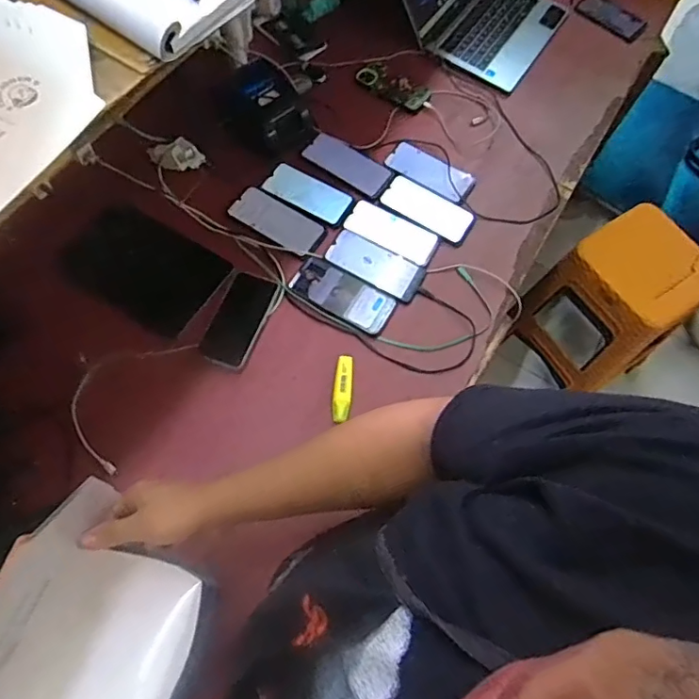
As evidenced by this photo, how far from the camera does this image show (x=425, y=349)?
82.9 cm

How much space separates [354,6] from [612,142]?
1.399 meters

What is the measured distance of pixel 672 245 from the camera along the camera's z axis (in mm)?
1265

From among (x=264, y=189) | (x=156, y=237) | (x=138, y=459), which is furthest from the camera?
(x=264, y=189)

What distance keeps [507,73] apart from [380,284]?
58.8 cm

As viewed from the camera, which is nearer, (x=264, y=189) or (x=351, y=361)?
(x=351, y=361)

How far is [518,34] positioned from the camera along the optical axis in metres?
1.157

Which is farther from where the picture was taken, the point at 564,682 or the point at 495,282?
the point at 495,282

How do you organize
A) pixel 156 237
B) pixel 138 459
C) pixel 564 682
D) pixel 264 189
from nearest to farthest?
pixel 564 682
pixel 138 459
pixel 156 237
pixel 264 189

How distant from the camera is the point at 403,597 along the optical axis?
0.286 m

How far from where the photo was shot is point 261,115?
0.948m

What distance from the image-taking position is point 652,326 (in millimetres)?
1226

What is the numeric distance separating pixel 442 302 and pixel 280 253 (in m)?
0.287

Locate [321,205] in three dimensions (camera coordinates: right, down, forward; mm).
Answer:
(-50, -257, 938)

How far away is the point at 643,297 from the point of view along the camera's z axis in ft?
4.026

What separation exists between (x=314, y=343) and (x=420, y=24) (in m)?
0.773

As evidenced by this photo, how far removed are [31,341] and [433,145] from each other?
2.563ft

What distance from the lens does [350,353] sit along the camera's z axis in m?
0.827

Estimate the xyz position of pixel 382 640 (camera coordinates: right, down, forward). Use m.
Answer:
(0.018, 0.157, 0.284)

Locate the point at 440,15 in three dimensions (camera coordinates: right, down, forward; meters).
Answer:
(0.199, -0.729, 1.146)

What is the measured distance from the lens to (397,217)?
3.065 feet

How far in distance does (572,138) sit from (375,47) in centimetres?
46.1

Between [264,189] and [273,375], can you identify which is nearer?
[273,375]
